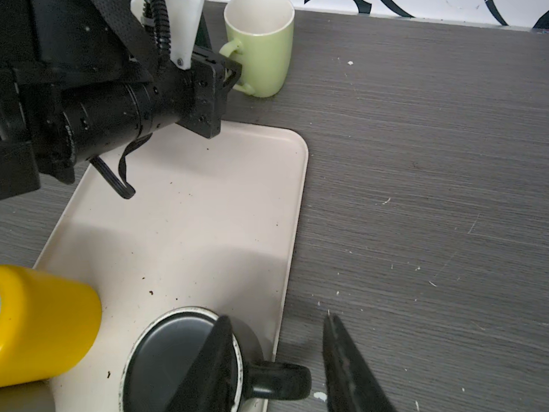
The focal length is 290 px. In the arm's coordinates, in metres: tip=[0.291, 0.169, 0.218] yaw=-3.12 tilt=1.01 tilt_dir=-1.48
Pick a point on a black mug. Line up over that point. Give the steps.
Black mug: pixel (178, 363)
Spot straight below the gripper: (302, 342)
Gap right in the picture ≈ -0.077 m
Gap up in the picture ≈ -0.012 m
Picture right, in the arm's axes = (cos(yaw), sin(yaw)) = (cos(-3.12), sin(-3.12)) = (-1.000, -0.022)
Picture up, in the arm's axes = (-sin(yaw), cos(yaw)) = (0.022, -1.000)
Move = gap right * picture right + gap up * picture up = -0.077 * (-1.000, -0.022) + (-0.012) * (0.022, -1.000) = (0.077, 0.014) m
Goal = tip + move = (0.291, 0.169) + (0.077, 0.014) = (0.368, 0.183) m
Length of the move = sqrt(0.077^2 + 0.014^2) = 0.078 m
Lined up before the move (within 0.02 m)? 0.078 >= 0.02, so no
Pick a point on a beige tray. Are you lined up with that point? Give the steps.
Beige tray: pixel (199, 215)
Spot straight below the gripper: (302, 342)
Gap right in the picture ≈ -0.113 m
Gap up in the picture ≈ 0.120 m
Picture right, in the arm's axes = (cos(yaw), sin(yaw)) = (cos(-3.12), sin(-3.12)) = (-1.000, -0.022)
Picture up, in the arm's axes = (-sin(yaw), cos(yaw)) = (0.022, -1.000)
Move = gap right * picture right + gap up * picture up = -0.113 * (-1.000, -0.022) + 0.120 * (0.022, -1.000) = (0.116, -0.118) m
Goal = tip + move = (0.291, 0.169) + (0.116, -0.118) = (0.407, 0.051) m
Length of the move = sqrt(0.116^2 + (-0.118)^2) = 0.165 m
Lined up (within 0.02 m)? 0.165 >= 0.02, so no
